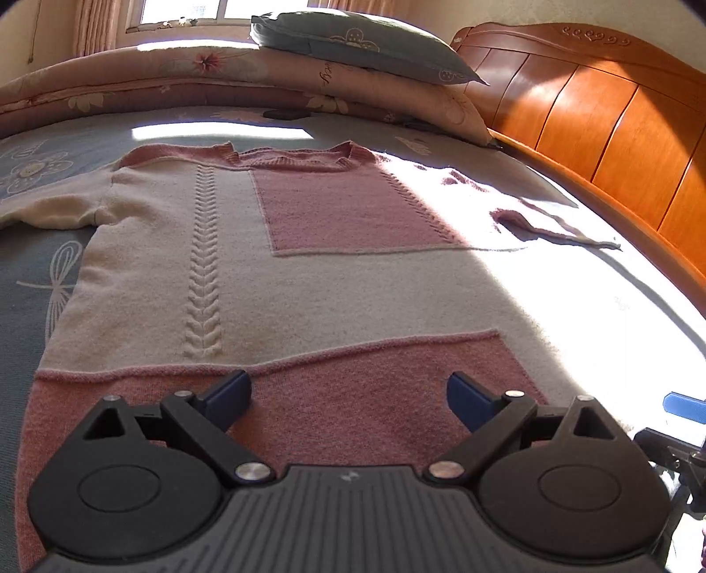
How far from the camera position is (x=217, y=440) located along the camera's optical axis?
0.226 ft

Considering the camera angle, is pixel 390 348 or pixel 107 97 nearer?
pixel 390 348

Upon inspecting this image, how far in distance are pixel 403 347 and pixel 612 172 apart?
2.953ft

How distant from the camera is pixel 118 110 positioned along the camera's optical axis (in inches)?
24.56

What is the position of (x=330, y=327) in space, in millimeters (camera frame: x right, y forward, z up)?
(-11, 191, -17)

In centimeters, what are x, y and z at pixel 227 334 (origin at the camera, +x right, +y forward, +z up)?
(-6.6, 17.1, -1.9)

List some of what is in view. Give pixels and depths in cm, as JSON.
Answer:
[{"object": "stacked pillows", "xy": [353, 48], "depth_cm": 70.0}, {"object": "cream-and-pink sweater", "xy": [272, 281], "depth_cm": 21.3}]

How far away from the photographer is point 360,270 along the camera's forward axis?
0.792 feet

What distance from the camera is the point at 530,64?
0.866 m

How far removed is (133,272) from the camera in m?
0.187

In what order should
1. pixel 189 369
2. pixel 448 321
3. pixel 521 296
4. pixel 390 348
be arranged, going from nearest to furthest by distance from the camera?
pixel 189 369 < pixel 390 348 < pixel 448 321 < pixel 521 296

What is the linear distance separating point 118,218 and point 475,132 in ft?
3.387

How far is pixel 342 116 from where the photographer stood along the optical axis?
0.828m

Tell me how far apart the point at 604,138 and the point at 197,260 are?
102.2cm

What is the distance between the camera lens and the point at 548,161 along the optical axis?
82.8 cm

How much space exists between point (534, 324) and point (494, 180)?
19.02 inches

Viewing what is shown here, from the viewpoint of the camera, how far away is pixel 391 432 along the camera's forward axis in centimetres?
14.5

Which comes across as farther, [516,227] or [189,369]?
[516,227]
